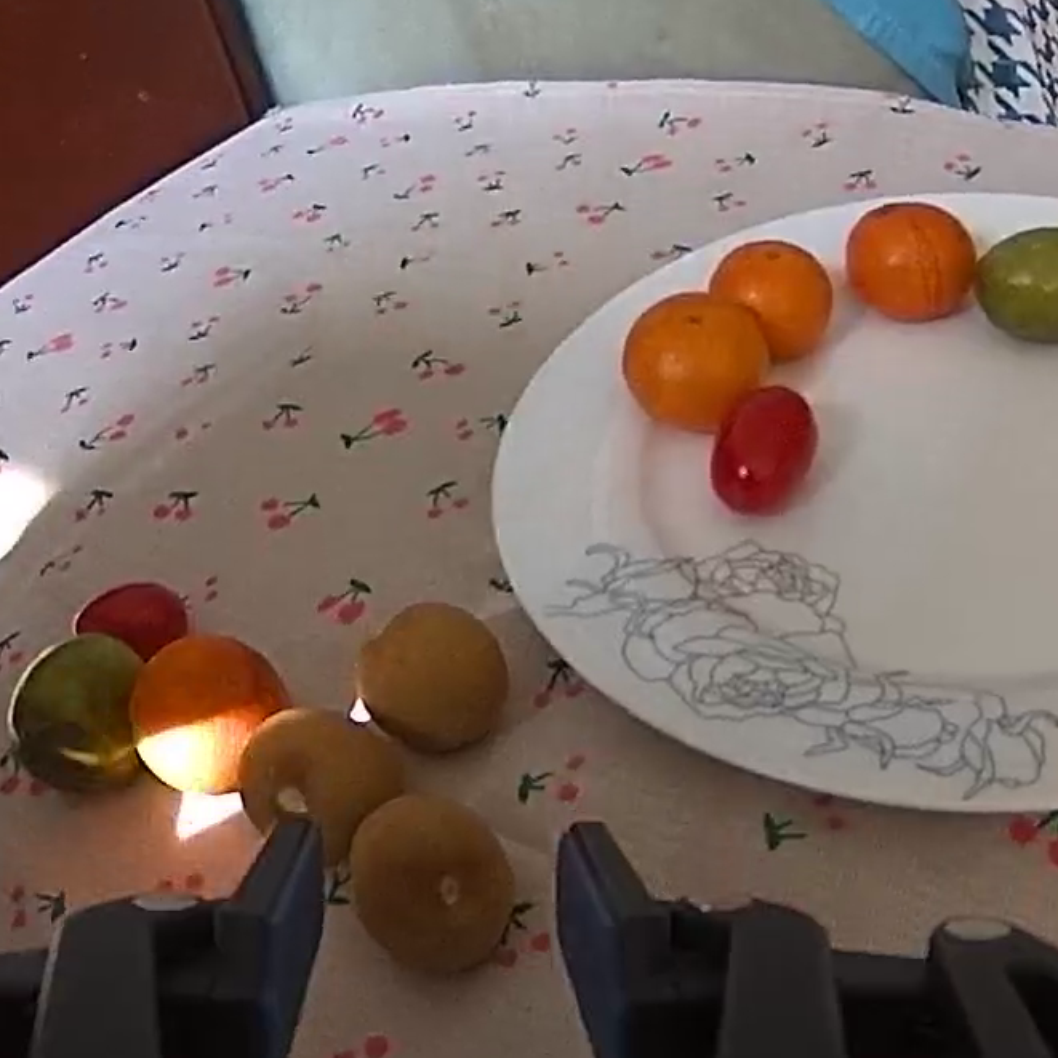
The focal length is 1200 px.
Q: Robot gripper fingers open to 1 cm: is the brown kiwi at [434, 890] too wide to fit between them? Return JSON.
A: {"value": true}
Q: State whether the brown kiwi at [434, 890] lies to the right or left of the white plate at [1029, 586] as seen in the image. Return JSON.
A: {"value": "left"}
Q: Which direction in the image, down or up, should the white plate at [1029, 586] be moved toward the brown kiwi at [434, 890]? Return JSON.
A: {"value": "down"}
